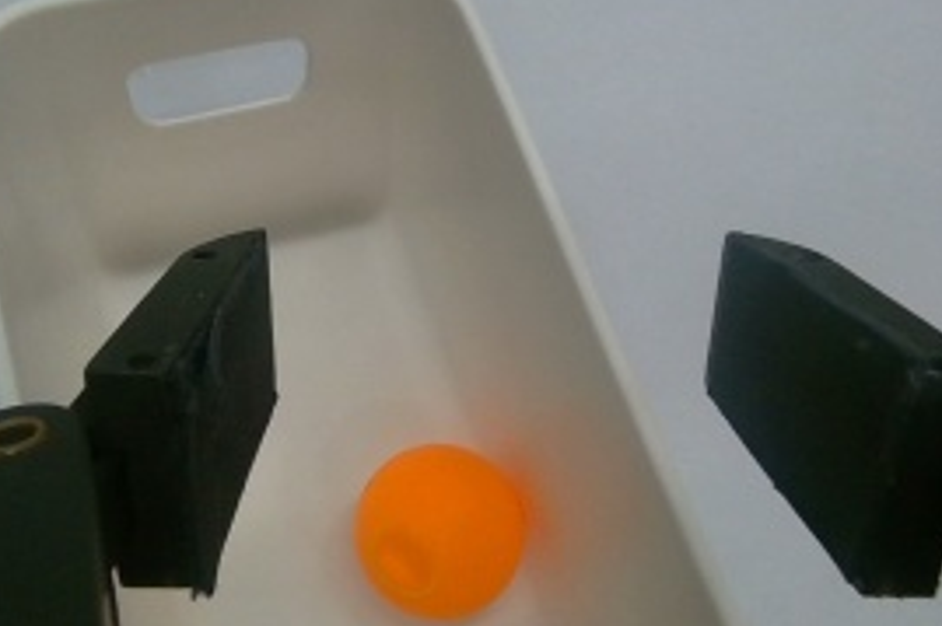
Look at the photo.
how far away is the white bin at (x=551, y=232) from the orange ball at (x=442, y=529)
(A) 9.4 centimetres
(B) 19.3 centimetres
=> (A) 9.4 centimetres
Can I get the width of the orange ball?
(A) 4.5 centimetres
(B) 8.3 centimetres
=> (A) 4.5 centimetres
